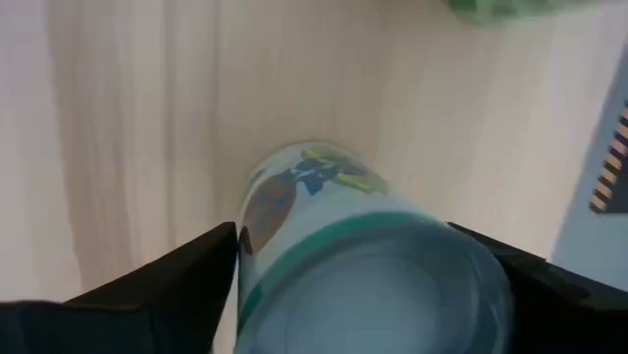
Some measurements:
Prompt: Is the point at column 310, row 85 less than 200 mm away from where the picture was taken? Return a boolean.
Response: True

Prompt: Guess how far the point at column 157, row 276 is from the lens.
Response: Approximately 67 mm

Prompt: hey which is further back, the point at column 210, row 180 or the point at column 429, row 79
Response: The point at column 210, row 180

